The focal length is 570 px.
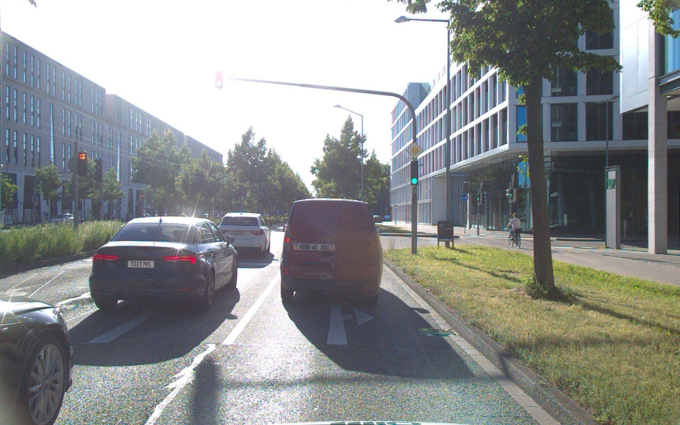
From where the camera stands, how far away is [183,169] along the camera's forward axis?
250 feet

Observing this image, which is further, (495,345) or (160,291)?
(160,291)

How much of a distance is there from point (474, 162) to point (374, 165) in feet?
36.5

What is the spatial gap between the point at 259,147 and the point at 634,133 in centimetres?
3808

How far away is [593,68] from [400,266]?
7567 millimetres

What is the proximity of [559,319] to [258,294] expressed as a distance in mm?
5450

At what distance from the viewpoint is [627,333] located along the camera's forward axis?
272 inches

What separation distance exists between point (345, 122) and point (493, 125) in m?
19.1

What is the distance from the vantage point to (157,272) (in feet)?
26.5

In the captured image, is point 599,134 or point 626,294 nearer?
point 626,294

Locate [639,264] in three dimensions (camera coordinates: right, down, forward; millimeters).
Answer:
(10257, 1827, 19953)

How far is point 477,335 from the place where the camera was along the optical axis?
7101mm

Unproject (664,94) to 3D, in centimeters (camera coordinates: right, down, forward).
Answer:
(1419, -486, 2545)

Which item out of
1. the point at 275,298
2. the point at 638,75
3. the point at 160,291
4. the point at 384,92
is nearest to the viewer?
the point at 160,291

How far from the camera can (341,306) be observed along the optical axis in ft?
31.6

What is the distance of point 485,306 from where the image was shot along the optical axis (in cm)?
871

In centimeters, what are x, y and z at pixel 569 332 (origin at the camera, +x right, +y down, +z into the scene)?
(270, 142, 691)

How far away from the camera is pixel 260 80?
20.0 metres

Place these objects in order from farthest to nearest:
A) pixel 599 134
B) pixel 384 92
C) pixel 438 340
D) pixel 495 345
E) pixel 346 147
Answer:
1. pixel 346 147
2. pixel 599 134
3. pixel 384 92
4. pixel 438 340
5. pixel 495 345

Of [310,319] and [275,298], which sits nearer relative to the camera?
[310,319]

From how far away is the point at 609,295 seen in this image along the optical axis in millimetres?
10674

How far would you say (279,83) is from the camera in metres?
20.0

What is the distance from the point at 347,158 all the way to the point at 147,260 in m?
55.5
